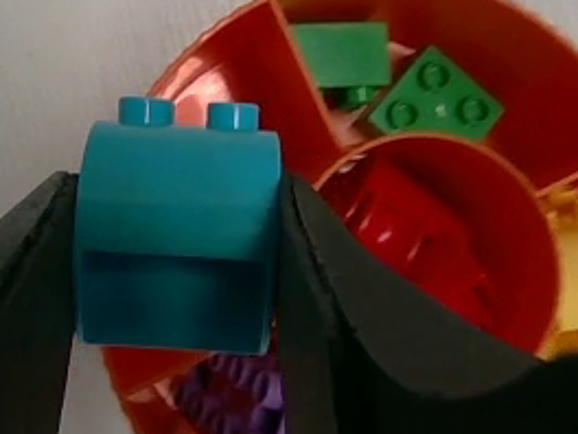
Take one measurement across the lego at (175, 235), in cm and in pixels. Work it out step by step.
Real size ≈ 3.7 cm
Endpoints: (168, 348), (183, 127)
Apparent size = √((183 - 168)² + (348 - 127)²) = 222 px
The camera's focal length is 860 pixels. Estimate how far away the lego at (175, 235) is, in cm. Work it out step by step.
Depth = focal length · real size / apparent size = 860 · 3.7 / 222 = 14.3 cm
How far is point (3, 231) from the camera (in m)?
0.113
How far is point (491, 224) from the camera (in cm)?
20.7
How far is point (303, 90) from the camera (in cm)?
21.9
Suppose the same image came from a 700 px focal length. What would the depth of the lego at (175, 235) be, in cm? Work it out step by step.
Depth = focal length · real size / apparent size = 700 · 3.7 / 222 = 11.7 cm
